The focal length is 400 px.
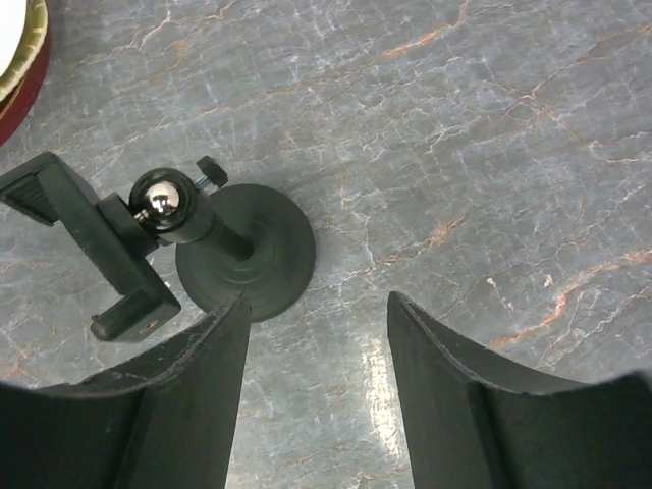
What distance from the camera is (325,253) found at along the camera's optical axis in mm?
329

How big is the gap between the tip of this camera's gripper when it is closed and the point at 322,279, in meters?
0.177

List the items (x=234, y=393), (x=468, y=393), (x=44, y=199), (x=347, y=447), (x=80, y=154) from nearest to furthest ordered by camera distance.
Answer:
(x=468, y=393)
(x=234, y=393)
(x=44, y=199)
(x=347, y=447)
(x=80, y=154)

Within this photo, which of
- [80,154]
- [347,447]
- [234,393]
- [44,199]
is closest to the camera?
[234,393]

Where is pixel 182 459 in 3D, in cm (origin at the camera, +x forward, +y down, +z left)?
(7.7, 4.2, 2.8)

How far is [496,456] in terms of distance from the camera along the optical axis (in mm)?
61

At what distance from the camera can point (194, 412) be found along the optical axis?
3.30 inches

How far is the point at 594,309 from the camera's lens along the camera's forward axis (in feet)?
1.061

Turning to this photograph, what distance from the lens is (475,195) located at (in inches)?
13.27

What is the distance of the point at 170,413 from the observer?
7.1 cm

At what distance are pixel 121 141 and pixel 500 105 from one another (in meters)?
0.333

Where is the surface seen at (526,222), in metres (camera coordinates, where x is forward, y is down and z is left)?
(0.334, -0.019, -0.170)

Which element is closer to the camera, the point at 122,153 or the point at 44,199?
the point at 44,199

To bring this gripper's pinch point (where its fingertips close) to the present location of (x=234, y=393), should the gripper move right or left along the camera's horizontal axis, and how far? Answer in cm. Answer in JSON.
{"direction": "left", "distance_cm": 2.6}

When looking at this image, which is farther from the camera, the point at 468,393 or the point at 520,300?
the point at 520,300

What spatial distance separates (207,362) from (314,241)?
0.232 metres

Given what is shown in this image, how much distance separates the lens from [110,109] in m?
0.347

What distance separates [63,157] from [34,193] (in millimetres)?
234

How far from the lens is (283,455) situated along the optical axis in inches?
12.03

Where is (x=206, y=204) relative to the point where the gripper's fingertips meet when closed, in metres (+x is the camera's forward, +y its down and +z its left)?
(0.022, -0.038, 0.049)

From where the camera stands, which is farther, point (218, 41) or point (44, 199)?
point (218, 41)

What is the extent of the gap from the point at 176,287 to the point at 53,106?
19.8 cm

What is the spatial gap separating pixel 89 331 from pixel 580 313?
0.399 meters

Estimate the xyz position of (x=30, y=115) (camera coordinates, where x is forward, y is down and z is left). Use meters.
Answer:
(0.346, -0.114, 0.258)

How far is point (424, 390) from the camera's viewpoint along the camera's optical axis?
0.316ft

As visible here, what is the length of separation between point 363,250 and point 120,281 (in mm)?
219

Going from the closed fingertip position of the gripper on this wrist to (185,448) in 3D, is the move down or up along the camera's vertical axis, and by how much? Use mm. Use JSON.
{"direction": "down", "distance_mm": 20}
